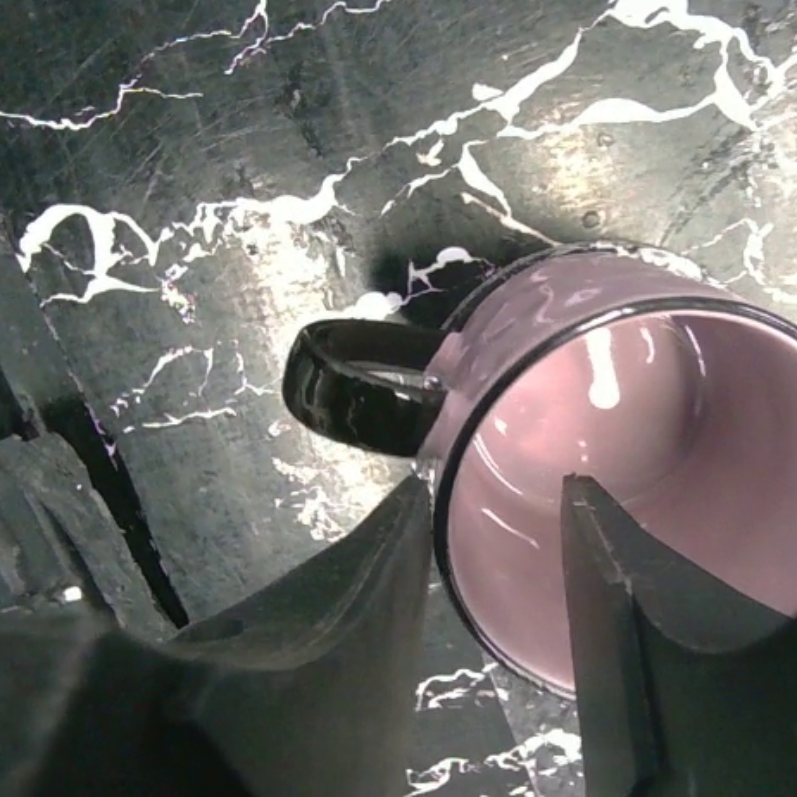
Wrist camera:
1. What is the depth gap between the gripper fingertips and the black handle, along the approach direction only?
6 mm
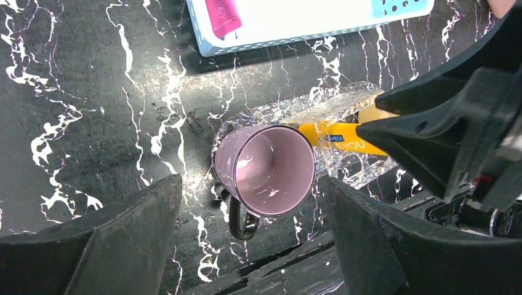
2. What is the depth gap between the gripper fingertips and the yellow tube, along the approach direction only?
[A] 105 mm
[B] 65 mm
[A]
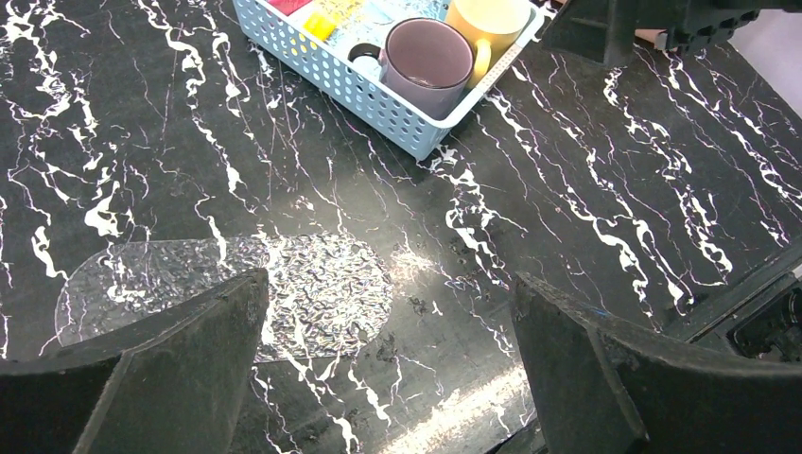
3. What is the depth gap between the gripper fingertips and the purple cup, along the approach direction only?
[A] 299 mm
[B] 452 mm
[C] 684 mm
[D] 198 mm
[A]
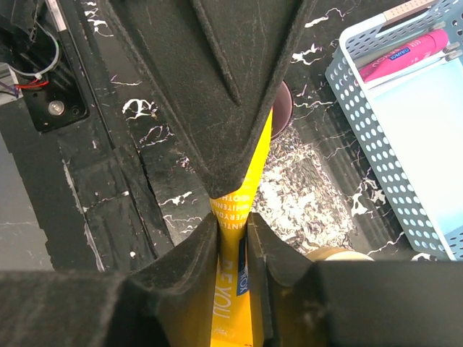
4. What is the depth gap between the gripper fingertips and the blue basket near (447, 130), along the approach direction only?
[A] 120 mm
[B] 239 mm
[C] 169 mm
[B]
